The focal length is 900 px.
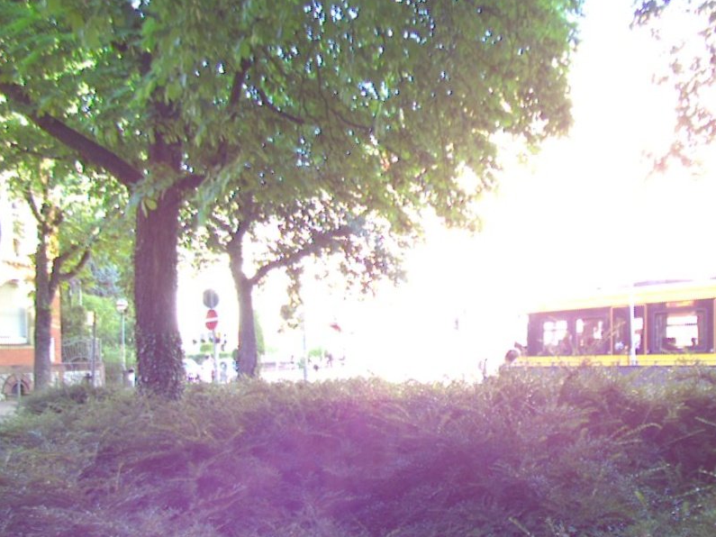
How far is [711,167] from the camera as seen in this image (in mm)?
8967

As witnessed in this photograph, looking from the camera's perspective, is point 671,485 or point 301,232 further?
point 301,232

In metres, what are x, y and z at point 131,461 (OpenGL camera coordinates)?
(-1.29, -1.07, -5.09)

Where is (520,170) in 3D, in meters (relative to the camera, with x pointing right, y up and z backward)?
(1.90, 1.09, -10.52)

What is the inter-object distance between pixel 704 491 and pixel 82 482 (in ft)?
12.7

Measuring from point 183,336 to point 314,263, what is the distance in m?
10.4

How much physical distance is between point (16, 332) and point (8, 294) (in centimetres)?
147

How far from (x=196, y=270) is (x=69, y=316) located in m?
22.8

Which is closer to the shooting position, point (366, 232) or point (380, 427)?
point (380, 427)

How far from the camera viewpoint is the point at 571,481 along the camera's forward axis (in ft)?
16.1

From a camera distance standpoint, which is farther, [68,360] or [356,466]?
[68,360]

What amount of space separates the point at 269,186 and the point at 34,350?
72.9 ft

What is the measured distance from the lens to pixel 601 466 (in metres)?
5.13

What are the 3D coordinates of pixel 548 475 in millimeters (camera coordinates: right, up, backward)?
(1045, -1093, -4777)

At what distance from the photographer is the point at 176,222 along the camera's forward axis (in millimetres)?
14098

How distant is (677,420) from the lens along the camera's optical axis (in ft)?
20.0

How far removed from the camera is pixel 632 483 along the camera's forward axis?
196 inches

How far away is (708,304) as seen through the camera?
25.7 m

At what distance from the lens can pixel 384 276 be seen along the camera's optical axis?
22198mm

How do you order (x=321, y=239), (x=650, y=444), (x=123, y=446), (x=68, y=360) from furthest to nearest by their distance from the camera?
(x=68, y=360) > (x=321, y=239) > (x=650, y=444) > (x=123, y=446)

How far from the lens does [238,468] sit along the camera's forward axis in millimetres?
5185

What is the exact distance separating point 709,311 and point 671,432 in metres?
21.2

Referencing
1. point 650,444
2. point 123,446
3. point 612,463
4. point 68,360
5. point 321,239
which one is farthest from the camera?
point 68,360
